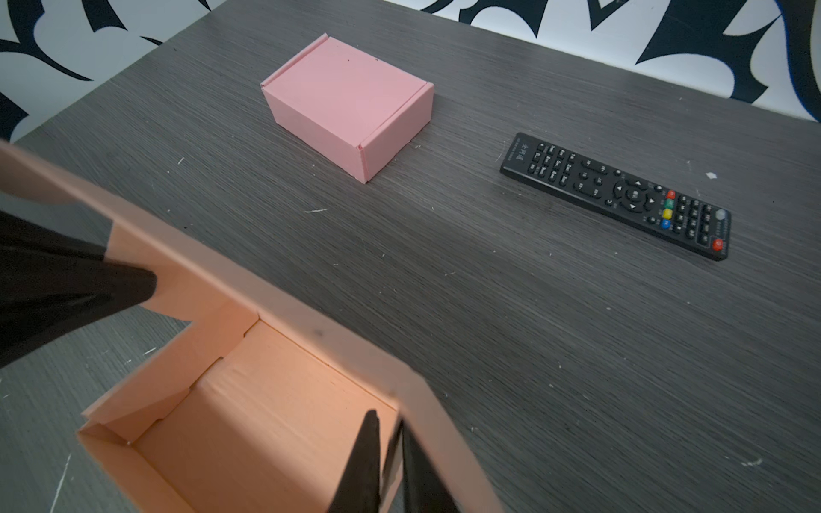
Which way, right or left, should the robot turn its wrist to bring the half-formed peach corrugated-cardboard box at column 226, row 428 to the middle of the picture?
left

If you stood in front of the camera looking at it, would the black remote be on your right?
no

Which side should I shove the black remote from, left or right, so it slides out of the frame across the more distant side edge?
right

